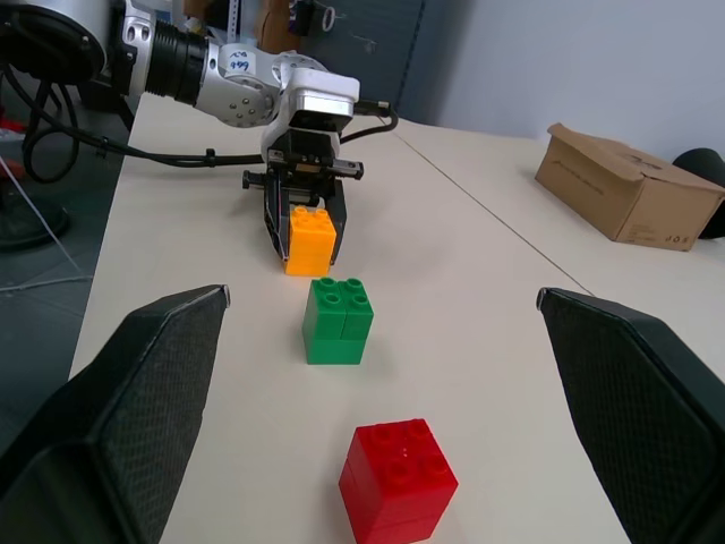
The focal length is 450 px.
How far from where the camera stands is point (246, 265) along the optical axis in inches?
12.32

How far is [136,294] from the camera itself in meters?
0.262

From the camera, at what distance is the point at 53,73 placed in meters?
0.304

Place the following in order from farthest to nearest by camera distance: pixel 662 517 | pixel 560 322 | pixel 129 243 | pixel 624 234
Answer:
pixel 624 234 → pixel 129 243 → pixel 560 322 → pixel 662 517

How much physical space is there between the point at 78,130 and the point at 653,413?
0.432 m

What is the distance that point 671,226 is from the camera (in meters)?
0.529

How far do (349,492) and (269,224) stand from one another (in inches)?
7.98

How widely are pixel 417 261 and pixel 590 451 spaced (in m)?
0.295

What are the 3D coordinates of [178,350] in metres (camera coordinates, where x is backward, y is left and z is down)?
(-0.074, 0.030, 0.013)

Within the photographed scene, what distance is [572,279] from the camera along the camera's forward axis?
41.2 cm

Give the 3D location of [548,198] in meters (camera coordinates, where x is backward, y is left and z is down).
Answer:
(-0.604, -0.260, -0.097)

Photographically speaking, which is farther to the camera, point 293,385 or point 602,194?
point 602,194

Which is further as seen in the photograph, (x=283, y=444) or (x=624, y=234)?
(x=624, y=234)

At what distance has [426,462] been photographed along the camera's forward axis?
6.33 inches

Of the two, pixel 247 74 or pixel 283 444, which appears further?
pixel 247 74

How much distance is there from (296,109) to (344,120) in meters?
0.038

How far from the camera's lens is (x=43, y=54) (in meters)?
0.289

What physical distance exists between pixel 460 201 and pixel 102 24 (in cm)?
37.5

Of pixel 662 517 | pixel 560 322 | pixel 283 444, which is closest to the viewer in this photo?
pixel 662 517

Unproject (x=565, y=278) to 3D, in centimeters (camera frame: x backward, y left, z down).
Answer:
(-40.8, -19.1, 0.7)

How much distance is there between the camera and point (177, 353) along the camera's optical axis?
74 millimetres

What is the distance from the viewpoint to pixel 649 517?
64 mm
